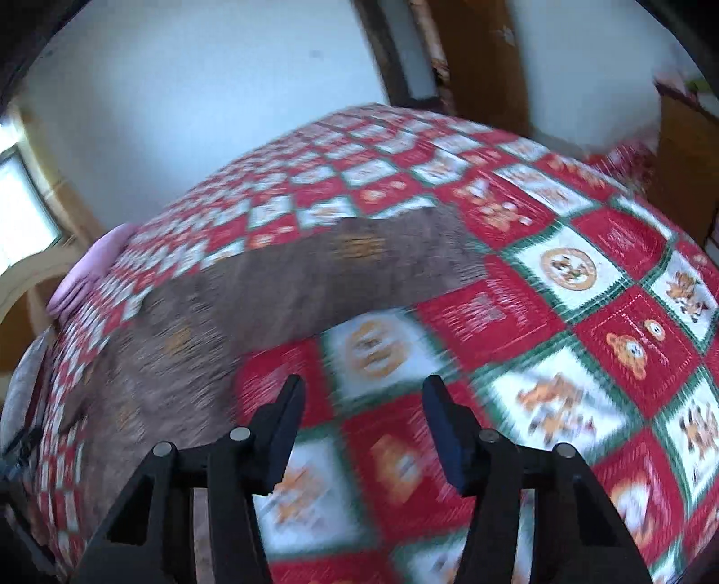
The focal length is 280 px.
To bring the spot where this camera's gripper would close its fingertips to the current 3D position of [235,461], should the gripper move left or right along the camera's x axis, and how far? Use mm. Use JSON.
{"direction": "left", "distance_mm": 36}

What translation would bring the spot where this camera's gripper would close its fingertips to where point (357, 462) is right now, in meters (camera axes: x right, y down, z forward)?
(-0.004, 0.071, 0.043)

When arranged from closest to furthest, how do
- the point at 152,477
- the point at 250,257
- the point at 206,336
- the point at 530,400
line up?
the point at 152,477
the point at 530,400
the point at 206,336
the point at 250,257

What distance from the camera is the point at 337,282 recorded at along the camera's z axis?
286 mm

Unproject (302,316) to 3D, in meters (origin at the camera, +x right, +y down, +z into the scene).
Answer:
(-0.059, 0.007, 0.269)

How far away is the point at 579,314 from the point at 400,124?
0.696 meters

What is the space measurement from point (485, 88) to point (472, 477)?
269.6 centimetres

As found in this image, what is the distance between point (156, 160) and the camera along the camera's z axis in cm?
139.8

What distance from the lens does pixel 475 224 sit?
28.7 centimetres

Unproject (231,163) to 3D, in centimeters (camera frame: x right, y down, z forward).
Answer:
(-64.1, -71.9, 111.1)

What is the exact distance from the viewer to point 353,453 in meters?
0.177

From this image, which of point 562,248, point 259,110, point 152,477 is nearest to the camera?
point 152,477

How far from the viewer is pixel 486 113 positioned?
181.6 centimetres

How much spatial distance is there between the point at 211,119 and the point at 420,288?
83.81 inches

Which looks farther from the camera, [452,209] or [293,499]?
[452,209]

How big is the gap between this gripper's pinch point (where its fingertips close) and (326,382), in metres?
0.097

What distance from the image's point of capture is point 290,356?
24.4 centimetres

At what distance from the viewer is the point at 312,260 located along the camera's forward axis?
326 millimetres

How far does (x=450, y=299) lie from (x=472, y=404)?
95 mm

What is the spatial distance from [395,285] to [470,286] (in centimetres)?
7.1

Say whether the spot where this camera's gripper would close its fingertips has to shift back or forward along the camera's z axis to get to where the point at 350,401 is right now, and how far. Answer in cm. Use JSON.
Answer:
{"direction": "forward", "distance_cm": 7.3}

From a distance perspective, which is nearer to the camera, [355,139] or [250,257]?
[250,257]

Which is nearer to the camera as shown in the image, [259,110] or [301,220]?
[301,220]

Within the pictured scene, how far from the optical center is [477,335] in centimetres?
20.3

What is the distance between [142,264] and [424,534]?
92.2 cm

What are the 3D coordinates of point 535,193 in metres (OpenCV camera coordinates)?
(0.230, -0.153, 0.288)

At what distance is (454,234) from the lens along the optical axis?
0.285m
